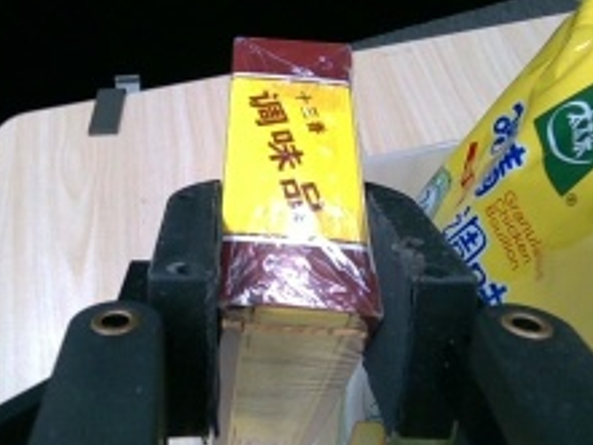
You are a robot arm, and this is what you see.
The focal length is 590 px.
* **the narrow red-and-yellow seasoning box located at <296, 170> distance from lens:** 95 mm
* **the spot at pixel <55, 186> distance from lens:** 370 mm
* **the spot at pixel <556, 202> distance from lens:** 161 mm
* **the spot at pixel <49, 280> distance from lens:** 333 mm
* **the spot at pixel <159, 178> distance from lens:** 373 mm
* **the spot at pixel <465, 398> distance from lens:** 77 mm
